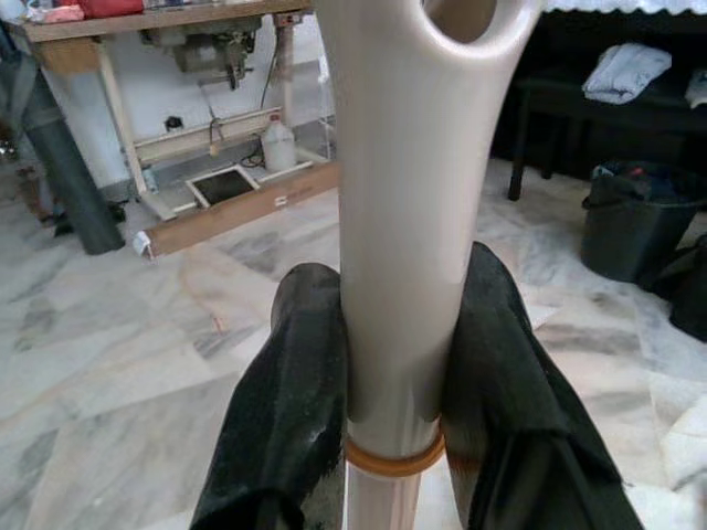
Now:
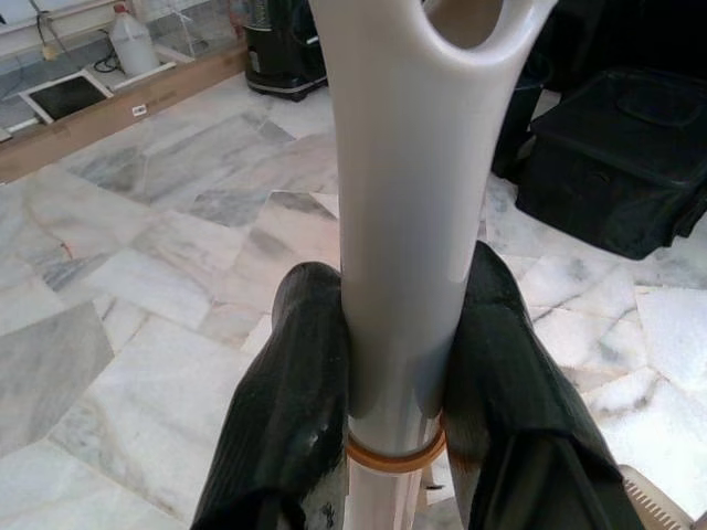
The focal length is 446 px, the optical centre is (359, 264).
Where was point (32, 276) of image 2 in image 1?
[184, 342]
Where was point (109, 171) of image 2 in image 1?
[253, 252]
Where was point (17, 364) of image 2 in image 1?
[168, 427]
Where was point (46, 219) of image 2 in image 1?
[198, 290]
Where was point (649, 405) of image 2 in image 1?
out of view
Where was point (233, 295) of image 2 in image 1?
hidden
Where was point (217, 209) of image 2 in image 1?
hidden
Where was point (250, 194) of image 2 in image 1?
hidden
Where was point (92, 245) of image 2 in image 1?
[238, 319]
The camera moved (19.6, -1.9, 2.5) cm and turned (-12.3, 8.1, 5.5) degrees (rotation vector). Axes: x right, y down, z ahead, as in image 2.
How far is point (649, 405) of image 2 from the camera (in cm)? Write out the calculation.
Same point in image 1: out of view, so can't triangulate
Depth by eye ≈ 83.2 cm
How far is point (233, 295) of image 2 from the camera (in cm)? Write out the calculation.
Same point in image 1: hidden, so can't triangulate
Depth by eye ≈ 101.9 cm
